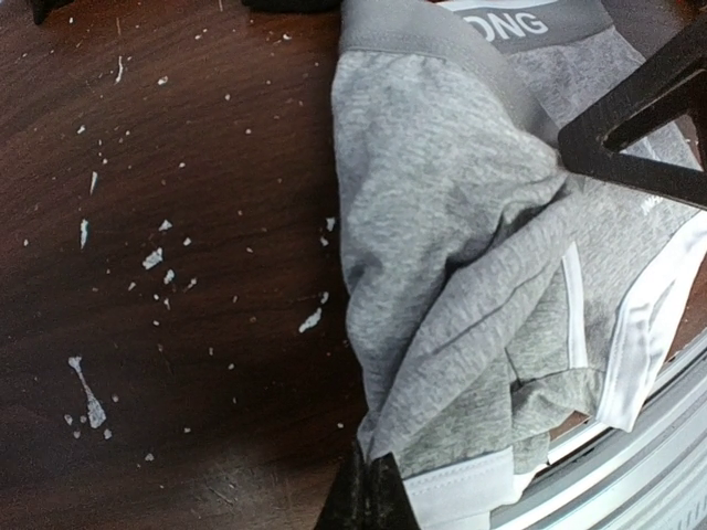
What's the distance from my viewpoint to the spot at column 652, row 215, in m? around 0.156 m
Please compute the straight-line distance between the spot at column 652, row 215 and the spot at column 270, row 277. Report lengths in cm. around 19.4 cm
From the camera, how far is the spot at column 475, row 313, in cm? around 11.0 cm
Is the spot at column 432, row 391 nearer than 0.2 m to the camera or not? yes
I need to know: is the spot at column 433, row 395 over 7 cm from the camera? yes
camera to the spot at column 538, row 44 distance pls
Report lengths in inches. around 6.0 in
